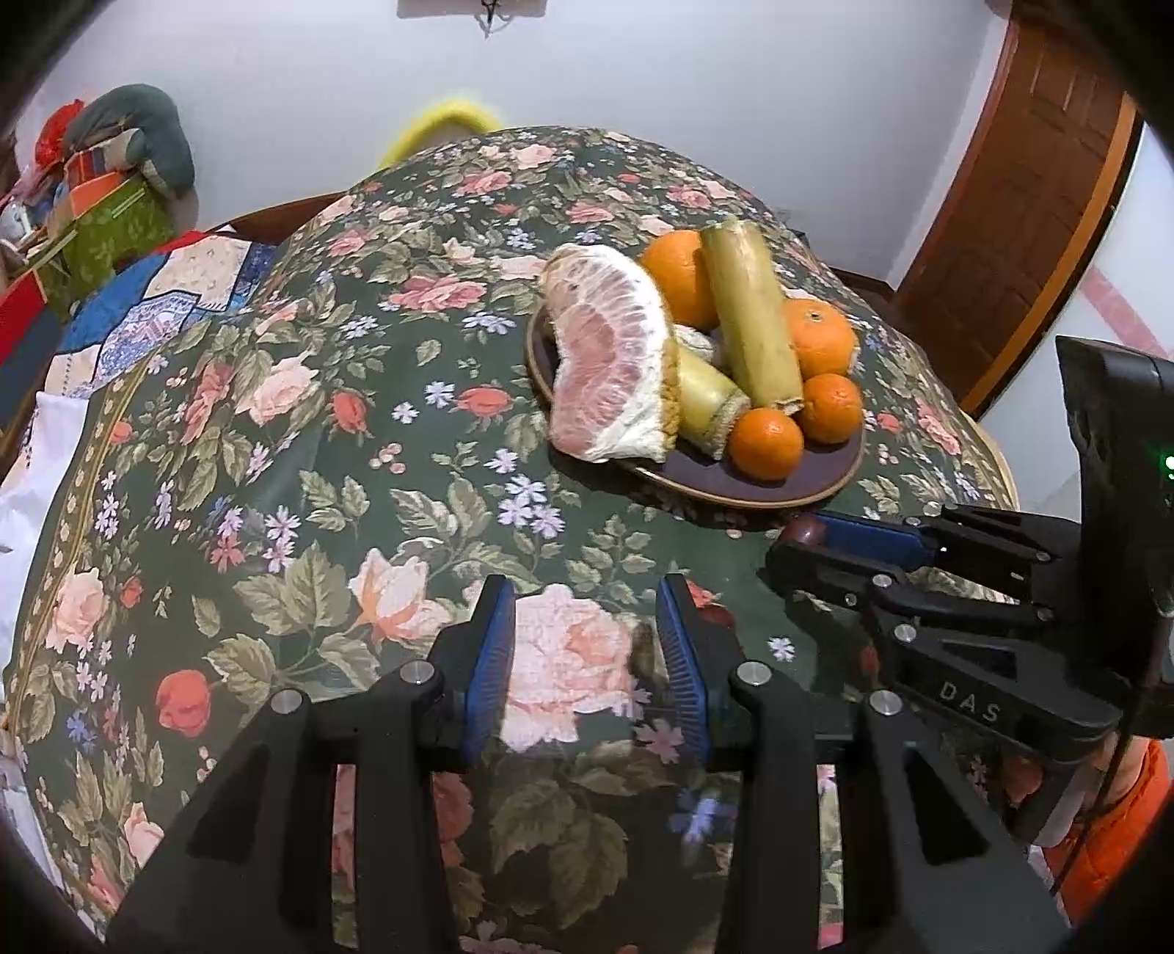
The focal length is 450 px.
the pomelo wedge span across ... 0.049m.
